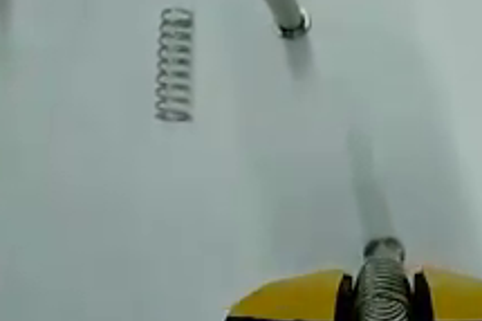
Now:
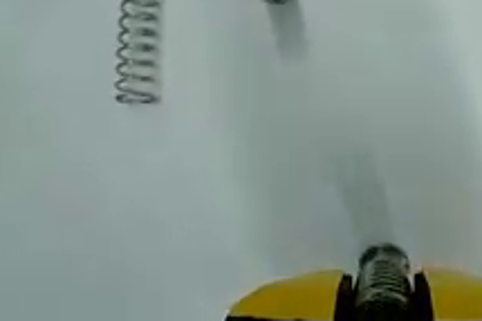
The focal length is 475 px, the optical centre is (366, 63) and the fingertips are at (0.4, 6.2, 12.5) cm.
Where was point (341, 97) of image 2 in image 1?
[344, 119]
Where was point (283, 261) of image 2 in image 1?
[293, 259]
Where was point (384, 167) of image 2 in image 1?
[384, 179]
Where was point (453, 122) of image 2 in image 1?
[445, 143]
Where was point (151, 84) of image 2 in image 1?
[185, 104]
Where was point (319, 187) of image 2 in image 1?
[324, 197]
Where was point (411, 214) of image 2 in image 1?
[408, 222]
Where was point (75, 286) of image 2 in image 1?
[110, 278]
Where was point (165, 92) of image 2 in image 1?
[195, 111]
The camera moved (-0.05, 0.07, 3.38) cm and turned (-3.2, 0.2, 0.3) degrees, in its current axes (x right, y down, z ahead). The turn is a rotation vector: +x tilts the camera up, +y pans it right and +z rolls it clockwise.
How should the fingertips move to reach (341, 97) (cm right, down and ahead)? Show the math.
Same point in image 1: (344, 119)
Lens distortion: small
Corrected for the turn = (344, 119) rotated by (3.2, -0.2, -0.3) degrees = (343, 92)
Disparity in y = 92 - 97 = -5 px, too small to triangulate
Depth by eye ~ 16.6 cm
Right of the camera = (x - centre x) * depth / focal length = (341 - 366) * 16.6 / 475 = -0.9 cm
Down from the camera = (y - centre y) * depth / focal length = (97 - 63) * 16.6 / 475 = 1.2 cm
From the fingertips = (right, down, depth) - fingertips = (-0.9, 1.2, 16.6) - (0.4, 6.2, 12.5) = (-1.3, -5.0, 4.1) cm
Between the fingers? no
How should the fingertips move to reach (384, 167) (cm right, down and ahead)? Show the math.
Same point in image 1: (384, 179)
Lens distortion: too large to triangulate
Depth by eye ~ 16.0 cm
Right of the camera = (x - centre x) * depth / focal length = (384 - 366) * 16.0 / 475 = 0.6 cm
Down from the camera = (y - centre y) * depth / focal length = (167 - 63) * 16.0 / 475 = 3.5 cm
From the fingertips = (right, down, depth) - fingertips = (0.6, 3.5, 16.0) - (0.4, 6.2, 12.5) = (0.2, -2.7, 3.5) cm
Between the fingers? no
